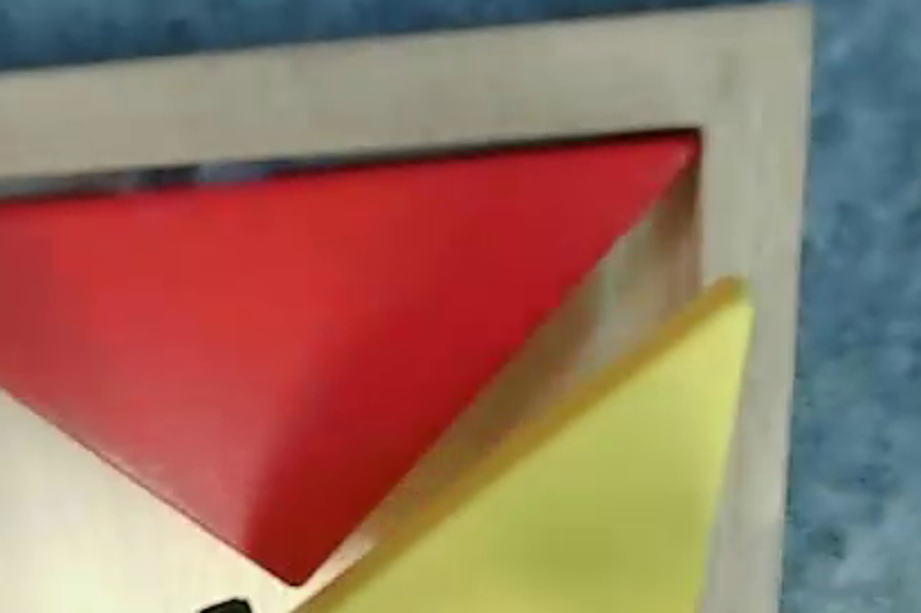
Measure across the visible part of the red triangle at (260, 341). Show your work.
Actual span ≈ 4.6 cm
Edge pixels: (245, 184), (284, 577)
Apparent span = sqrt((284 - 245)^2 + (577 - 184)^2) = 395 px
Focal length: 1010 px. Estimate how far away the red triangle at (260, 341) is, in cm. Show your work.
Distance from the camera = focal length * actual span / apparent span = 1010 * 4.6 / 395 = 11.8 cm
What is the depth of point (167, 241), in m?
0.106
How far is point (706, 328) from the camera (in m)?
0.093
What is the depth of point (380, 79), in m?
0.099
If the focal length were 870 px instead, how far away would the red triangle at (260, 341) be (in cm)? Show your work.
Distance from the camera = focal length * actual span / apparent span = 870 * 4.6 / 395 = 10.1 cm
